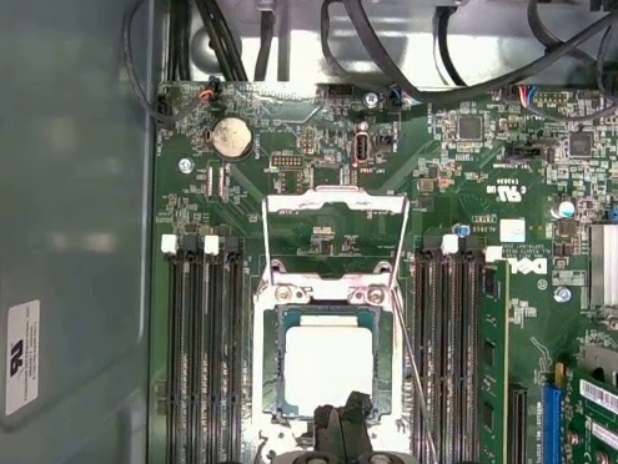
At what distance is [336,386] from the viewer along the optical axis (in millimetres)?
246

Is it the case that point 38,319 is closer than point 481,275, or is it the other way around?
point 38,319

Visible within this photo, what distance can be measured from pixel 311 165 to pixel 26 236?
14.5cm

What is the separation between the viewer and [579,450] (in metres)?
0.228

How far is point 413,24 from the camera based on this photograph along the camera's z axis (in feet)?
0.888

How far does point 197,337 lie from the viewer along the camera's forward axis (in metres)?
0.253

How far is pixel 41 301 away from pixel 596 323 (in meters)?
0.255

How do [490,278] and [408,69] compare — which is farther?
[408,69]

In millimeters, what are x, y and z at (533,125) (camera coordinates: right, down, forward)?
(118, -56, 257)

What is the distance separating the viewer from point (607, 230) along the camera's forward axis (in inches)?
9.76

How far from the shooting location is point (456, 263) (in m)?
0.250

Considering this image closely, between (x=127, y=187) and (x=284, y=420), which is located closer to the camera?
(x=127, y=187)

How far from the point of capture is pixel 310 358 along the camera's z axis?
0.247 m

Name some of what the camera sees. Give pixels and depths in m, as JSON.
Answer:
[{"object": "cpu", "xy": [327, 369], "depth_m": 0.247}, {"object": "green motherboard", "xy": [462, 166], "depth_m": 0.257}]

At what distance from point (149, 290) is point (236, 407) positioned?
0.074 meters

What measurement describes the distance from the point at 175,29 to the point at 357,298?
6.98 inches

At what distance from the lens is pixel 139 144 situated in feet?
0.781

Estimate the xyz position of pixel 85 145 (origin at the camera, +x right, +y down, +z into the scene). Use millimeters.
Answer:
(-81, -32, 179)
